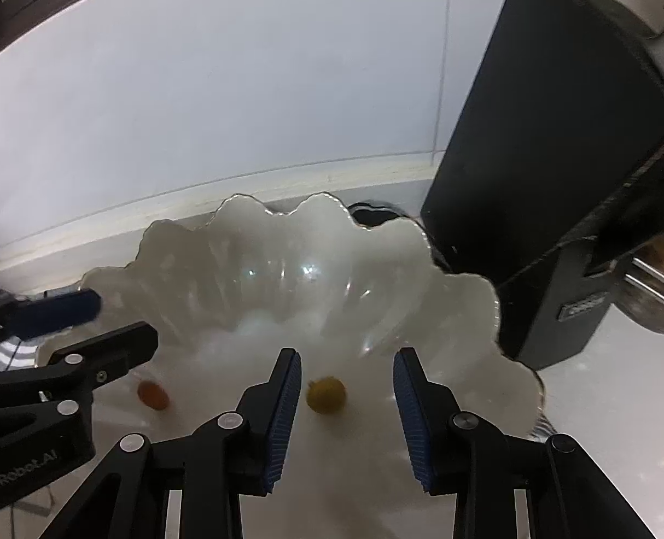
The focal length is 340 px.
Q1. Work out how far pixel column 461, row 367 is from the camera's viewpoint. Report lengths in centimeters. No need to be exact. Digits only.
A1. 17

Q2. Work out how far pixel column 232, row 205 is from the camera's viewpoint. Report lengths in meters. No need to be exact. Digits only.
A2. 0.23

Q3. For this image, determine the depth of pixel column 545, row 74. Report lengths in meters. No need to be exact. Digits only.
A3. 0.10

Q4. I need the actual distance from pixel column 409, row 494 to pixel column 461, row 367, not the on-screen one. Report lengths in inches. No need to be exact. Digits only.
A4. 3

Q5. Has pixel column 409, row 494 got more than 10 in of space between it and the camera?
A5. no

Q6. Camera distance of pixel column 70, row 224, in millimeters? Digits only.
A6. 259

